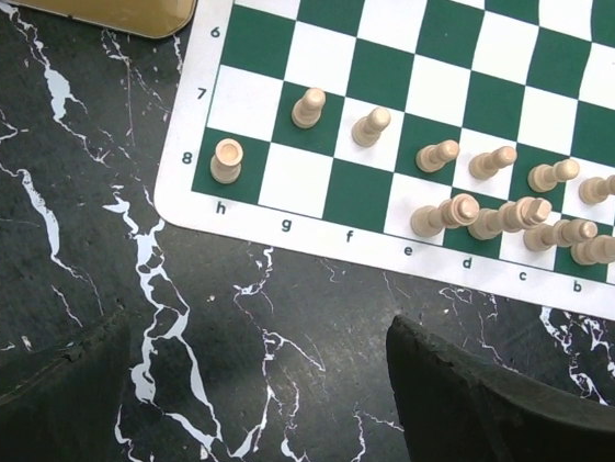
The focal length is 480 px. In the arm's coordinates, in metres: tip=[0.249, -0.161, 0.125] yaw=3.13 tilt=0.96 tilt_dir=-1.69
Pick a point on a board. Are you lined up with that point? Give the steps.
Board: pixel (574, 79)
Going straight down, the gripper lands at: (228, 315)
Gap right in the picture ≈ 0.216 m
Gap up in the picture ≈ 0.148 m
Picture right, in the arm's axes = (cos(yaw), sin(yaw)) = (cos(3.13), sin(3.13)) = (-1.000, 0.012)
Picture up, in the arm's axes = (-sin(yaw), cos(yaw)) = (-0.012, -1.000)
Move = gap right × picture right + gap up × picture up = 0.216 × (-1.000, 0.012) + 0.148 × (-0.012, -1.000) = (-0.218, -0.145) m
New position = tip + move = (0.249, -0.161) + (-0.218, -0.145) = (0.031, -0.306) m
Length of the move = √((-0.218)² + (-0.145)²) = 0.262 m
Lined up (within 0.02 m)? 0.262 ≥ 0.02, so no
